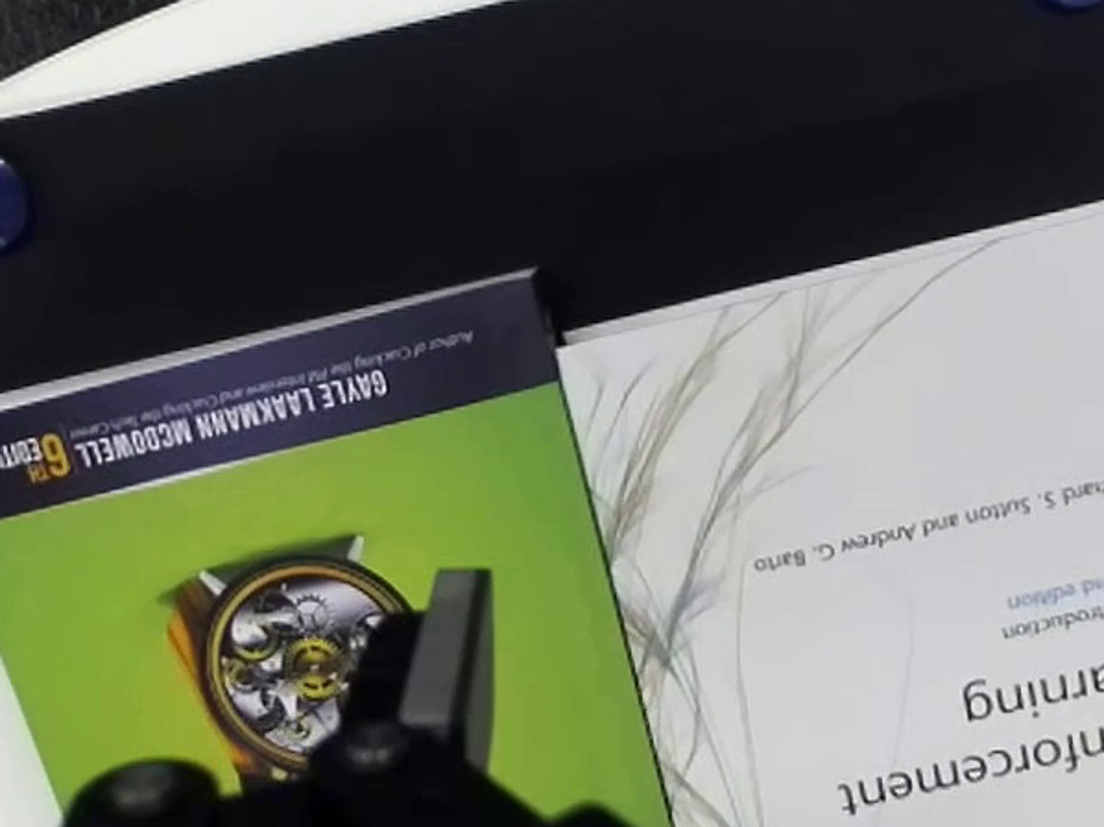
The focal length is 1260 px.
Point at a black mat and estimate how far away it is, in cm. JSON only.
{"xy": [565, 150], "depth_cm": 37.6}
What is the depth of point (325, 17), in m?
0.37
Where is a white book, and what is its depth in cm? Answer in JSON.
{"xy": [898, 528], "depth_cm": 35.8}
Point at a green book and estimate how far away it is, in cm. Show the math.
Position in the image: (288, 510)
Opposite edges: (19, 697), (602, 557)
Apparent span = sqrt((602 - 19)^2 + (697 - 557)^2) = 600 px
Real span: about 17.2 cm
Depth = focal length * real span / apparent span = 1260 * 17.2 / 600 = 36.1 cm
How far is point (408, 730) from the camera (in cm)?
11.8
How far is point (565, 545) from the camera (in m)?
0.36
